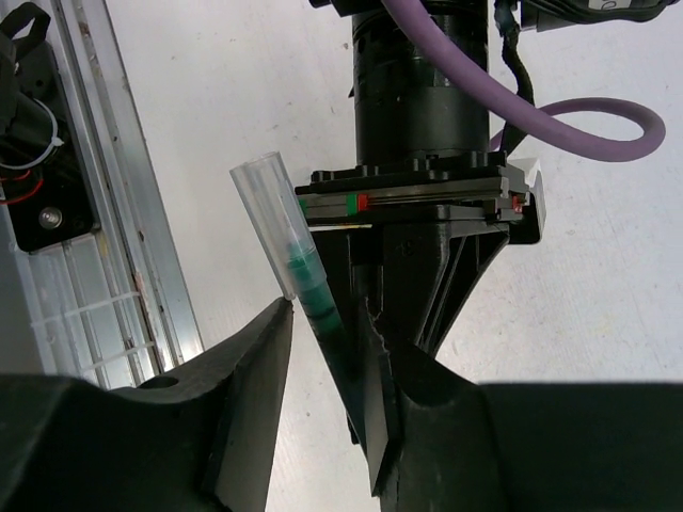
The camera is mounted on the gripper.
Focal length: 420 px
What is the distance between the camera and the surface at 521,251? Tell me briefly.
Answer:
Measured from the camera, the surface at 521,251 is 38.2 centimeters away.
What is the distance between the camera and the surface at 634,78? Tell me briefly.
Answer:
Measured from the camera, the surface at 634,78 is 40.6 centimeters away.
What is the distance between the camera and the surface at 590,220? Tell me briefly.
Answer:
Measured from the camera, the surface at 590,220 is 38.8 centimeters away.
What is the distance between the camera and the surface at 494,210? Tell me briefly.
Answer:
Measured from the camera, the surface at 494,210 is 16.4 centimeters away.
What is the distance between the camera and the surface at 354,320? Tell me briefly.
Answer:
Measured from the camera, the surface at 354,320 is 15.0 centimeters away.
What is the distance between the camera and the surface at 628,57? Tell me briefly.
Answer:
Measured from the camera, the surface at 628,57 is 40.8 centimeters away.
